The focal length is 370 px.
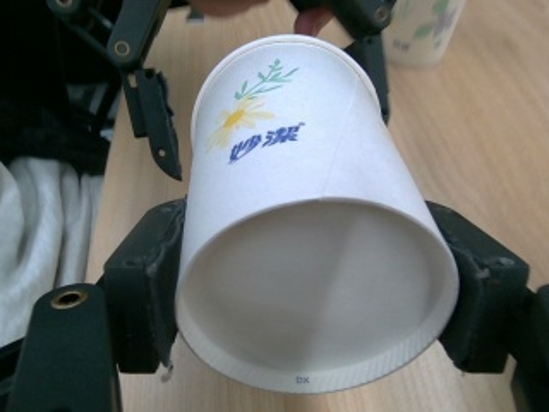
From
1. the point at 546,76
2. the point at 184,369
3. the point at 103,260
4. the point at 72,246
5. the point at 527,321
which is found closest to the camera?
the point at 527,321

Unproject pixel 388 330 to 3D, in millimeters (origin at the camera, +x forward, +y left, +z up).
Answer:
(77, -23, -26)

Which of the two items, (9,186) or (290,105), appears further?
(9,186)

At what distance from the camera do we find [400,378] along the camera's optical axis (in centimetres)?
18.4

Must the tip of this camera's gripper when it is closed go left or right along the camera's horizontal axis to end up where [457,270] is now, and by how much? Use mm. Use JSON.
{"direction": "right", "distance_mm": 27}

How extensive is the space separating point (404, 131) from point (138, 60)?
20.7 cm

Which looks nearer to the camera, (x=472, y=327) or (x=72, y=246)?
(x=472, y=327)

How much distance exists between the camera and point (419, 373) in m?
0.184

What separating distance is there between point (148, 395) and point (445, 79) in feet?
1.019

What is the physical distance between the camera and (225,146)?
0.076 metres

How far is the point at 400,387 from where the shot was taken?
0.182 metres

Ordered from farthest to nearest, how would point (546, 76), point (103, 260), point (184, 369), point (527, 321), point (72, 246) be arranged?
1. point (546, 76)
2. point (72, 246)
3. point (103, 260)
4. point (184, 369)
5. point (527, 321)

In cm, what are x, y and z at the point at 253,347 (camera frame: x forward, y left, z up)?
(7.9, 0.5, -3.0)

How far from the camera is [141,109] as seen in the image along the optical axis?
0.439ft

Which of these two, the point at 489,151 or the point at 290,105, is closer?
the point at 290,105

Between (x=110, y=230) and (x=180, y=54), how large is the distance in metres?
0.205

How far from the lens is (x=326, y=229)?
0.067 meters

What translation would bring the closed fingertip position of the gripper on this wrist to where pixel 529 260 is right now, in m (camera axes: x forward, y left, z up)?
(0.099, -0.137, -0.024)

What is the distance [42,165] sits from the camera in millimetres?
305

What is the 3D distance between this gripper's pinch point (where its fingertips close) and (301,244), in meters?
0.045

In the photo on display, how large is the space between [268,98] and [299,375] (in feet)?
0.197

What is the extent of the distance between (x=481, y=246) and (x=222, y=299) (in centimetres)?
5.1

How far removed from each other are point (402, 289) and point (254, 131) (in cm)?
4.2

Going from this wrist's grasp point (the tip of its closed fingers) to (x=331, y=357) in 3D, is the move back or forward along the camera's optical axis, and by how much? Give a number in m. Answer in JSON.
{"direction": "back", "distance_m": 0.032}

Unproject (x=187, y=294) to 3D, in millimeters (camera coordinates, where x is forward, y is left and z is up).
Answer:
(71, 17, -17)

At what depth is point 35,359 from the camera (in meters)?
0.051

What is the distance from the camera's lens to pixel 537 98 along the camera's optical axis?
0.935ft
